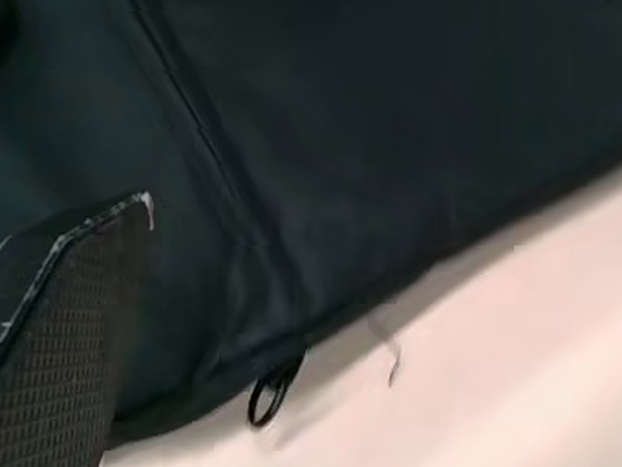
I need to know which is nearer the camera, pixel (81,224) or pixel (224,433).
Answer:
It looks like pixel (81,224) is nearer.
So how far away from us is pixel (94,21) in this picture? Report lengths in inches.
Answer:
Looks like 10.1 in.
Please verify whether the lens is less than 3 in from pixel (238,440). Reply YES or NO.
Answer:
NO
